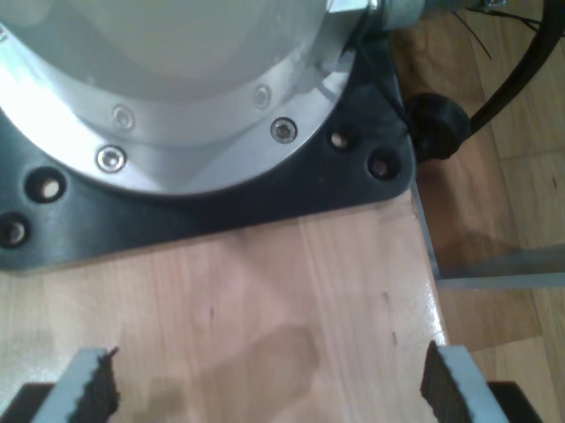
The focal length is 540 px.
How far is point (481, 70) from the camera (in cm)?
110.2
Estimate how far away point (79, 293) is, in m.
0.175
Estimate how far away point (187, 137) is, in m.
0.125
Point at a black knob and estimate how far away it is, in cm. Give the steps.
Position in the image: (437, 123)
Opposite edges: (432, 93), (447, 157)
Span in pixels = sqrt((447 - 432)^2 + (157 - 93)^2) = 66 px
Physical span ≈ 2.5 cm
Distance from the camera = focal length * physical span / span in pixels = 540 * 2.5 / 66 = 20.5 cm
